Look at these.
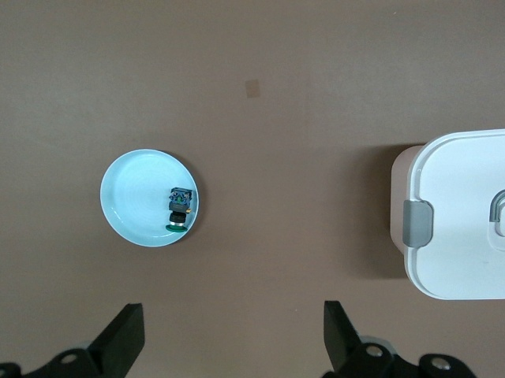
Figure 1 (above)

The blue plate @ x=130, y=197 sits 57.8 centimetres from the camera.
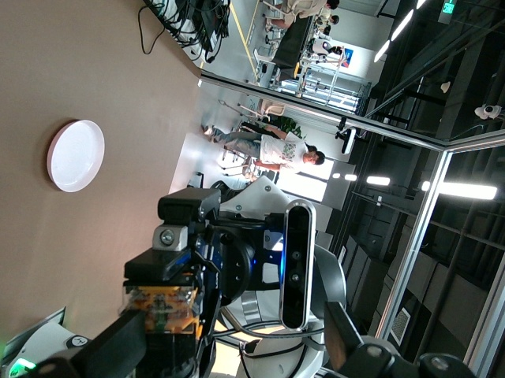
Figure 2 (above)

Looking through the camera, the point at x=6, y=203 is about 62.4 centimetres away.
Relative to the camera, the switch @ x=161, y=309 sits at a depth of 13.3 centimetres.
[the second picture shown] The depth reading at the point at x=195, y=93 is 149.5 centimetres.
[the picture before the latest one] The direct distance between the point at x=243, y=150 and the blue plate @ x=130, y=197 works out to 23.3 centimetres.
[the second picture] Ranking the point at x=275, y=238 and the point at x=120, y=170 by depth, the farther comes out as the point at x=120, y=170.
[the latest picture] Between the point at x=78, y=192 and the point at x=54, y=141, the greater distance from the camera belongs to the point at x=78, y=192.
